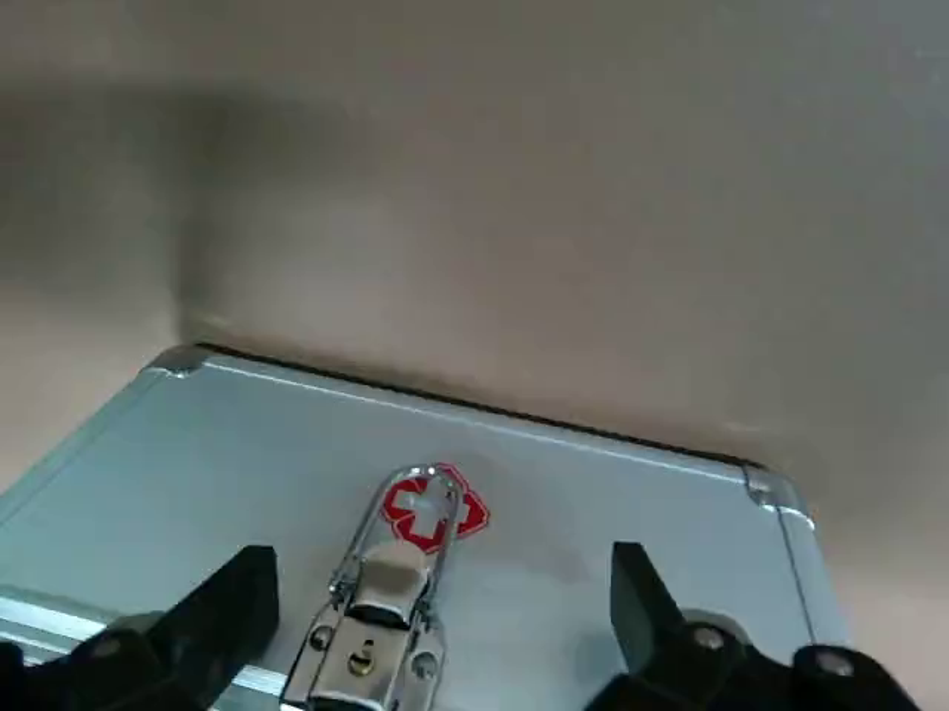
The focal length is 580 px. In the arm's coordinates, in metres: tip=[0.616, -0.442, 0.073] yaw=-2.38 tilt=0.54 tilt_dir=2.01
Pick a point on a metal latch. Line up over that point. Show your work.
Metal latch: at (378, 616)
Where the gripper would land: (446, 550)
Gap right in the image ≈ -0.011 m
Gap up in the image ≈ 0.004 m
Image right, in the arm's axes = (cos(yaw), sin(yaw)) = (cos(-2.38), sin(-2.38)) = (-0.724, -0.690)
Image up, in the arm's axes = (-sin(yaw), cos(yaw)) = (0.690, -0.724)
Move = gap right × image right + gap up × image up = -0.011 × (-0.724, -0.690) + 0.004 × (0.690, -0.724) = (0.011, 0.005) m
Goal = tip + move = (0.616, -0.442) + (0.011, 0.005) = (0.627, -0.437) m
Distance to move = √(0.011² + 0.005²) = 0.012 m
Lined up before the move (within 0.02 m)? 0.012 < 0.02, so yes
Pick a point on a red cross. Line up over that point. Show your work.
Red cross: at (432, 505)
Where the gripper would land: (446, 550)
Gap right in the image ≈ -0.008 m
Gap up in the image ≈ -0.002 m
Image right, in the arm's axes = (cos(yaw), sin(yaw)) = (cos(-2.38), sin(-2.38)) = (-0.724, -0.690)
Image up, in the arm's axes = (-sin(yaw), cos(yaw)) = (0.690, -0.724)
Move = gap right × image right + gap up × image up = -0.008 × (-0.724, -0.690) + (-0.002) × (0.690, -0.724) = (0.004, 0.007) m
Goal = tip + move = (0.616, -0.442) + (0.004, 0.007) = (0.620, -0.435) m
Distance to move = √(0.004² + 0.007²) = 0.008 m
Lined up before the move (within 0.02 m)? 0.008 < 0.02, so yes
